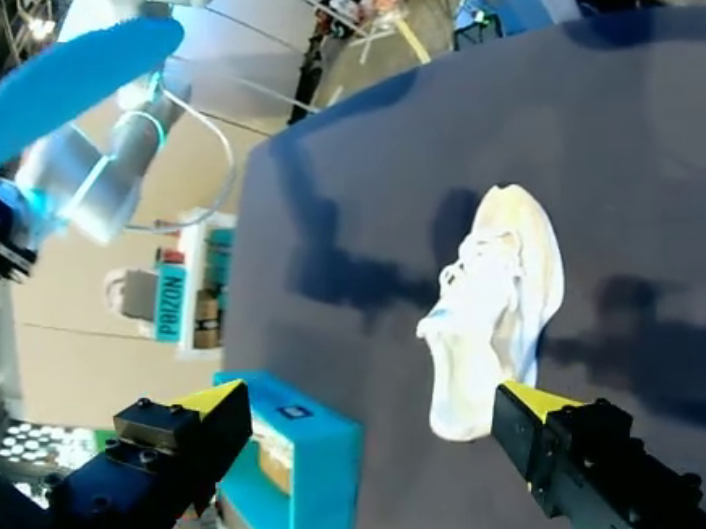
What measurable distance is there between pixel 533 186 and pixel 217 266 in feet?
6.199

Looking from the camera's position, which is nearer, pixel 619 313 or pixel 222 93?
pixel 619 313

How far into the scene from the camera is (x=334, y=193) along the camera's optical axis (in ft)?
2.201

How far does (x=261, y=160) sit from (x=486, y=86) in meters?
0.723

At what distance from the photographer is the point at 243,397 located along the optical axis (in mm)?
106

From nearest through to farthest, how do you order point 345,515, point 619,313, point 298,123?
point 619,313, point 345,515, point 298,123

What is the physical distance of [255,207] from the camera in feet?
3.133

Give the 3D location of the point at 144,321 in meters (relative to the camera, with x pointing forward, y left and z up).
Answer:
(1.621, 1.150, -0.315)

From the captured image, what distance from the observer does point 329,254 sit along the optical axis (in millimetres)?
656

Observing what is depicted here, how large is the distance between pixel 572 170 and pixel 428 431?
0.396 metres

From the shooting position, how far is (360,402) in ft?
1.799

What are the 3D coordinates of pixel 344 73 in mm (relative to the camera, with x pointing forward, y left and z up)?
(2116, 78, 1323)

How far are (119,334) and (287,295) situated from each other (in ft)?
6.330

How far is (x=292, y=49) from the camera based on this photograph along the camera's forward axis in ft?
7.510

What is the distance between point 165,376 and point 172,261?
110.7 cm

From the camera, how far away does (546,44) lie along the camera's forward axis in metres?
0.356

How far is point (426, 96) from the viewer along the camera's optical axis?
518 millimetres

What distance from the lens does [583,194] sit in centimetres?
32.1

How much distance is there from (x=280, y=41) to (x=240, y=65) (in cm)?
42.1

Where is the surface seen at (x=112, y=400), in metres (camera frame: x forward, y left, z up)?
(1.912, 1.779, -0.998)

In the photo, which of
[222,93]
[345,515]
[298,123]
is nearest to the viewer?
[345,515]

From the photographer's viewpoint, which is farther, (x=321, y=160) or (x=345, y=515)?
(x=321, y=160)

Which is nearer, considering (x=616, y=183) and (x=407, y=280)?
(x=616, y=183)
